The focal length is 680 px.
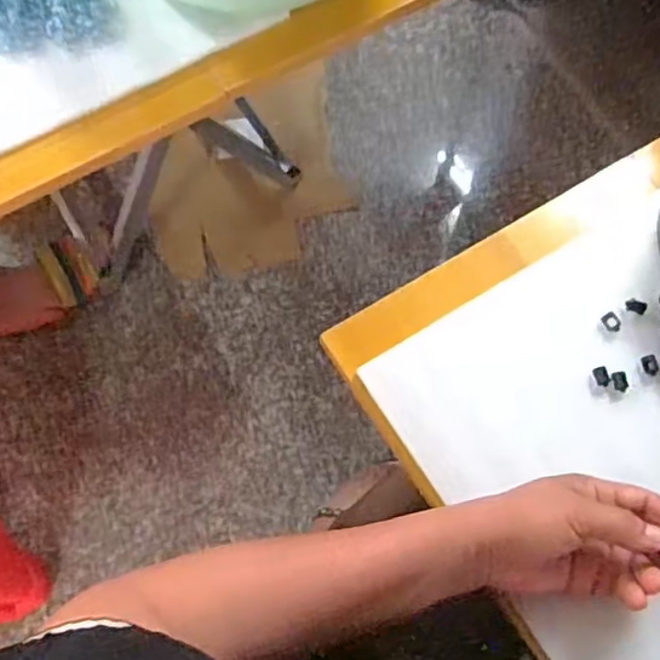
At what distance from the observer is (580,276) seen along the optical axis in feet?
1.72

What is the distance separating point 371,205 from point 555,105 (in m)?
0.36

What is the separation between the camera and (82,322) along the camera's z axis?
40.48 inches

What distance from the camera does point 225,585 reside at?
1.234 feet

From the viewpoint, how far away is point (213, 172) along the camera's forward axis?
44.73 inches

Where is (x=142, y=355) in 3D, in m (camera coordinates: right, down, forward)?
(-0.284, 0.046, 1.015)

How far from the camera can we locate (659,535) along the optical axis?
393 mm

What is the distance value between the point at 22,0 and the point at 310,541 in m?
0.51

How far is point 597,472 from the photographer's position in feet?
1.56

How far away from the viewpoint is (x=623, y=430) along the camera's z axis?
19.01 inches

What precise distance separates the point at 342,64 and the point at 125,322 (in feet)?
1.93

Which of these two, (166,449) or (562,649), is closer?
(562,649)

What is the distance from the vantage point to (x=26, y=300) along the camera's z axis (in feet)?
3.34

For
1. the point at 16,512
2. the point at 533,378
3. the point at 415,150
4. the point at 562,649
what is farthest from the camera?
the point at 415,150

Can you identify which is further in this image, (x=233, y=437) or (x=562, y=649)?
(x=233, y=437)

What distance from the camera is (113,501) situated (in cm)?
93.5

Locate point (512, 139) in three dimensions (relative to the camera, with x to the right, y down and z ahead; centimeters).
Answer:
(30.3, -30.7, 119.4)

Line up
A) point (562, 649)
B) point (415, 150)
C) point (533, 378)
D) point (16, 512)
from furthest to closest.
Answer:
point (415, 150) → point (16, 512) → point (533, 378) → point (562, 649)

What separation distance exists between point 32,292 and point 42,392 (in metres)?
0.15

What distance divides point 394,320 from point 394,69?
33.34 inches

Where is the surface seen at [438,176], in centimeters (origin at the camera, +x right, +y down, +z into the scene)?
(17.5, -24.2, 116.0)

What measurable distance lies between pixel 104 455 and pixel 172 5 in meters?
0.61

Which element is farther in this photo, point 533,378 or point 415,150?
point 415,150
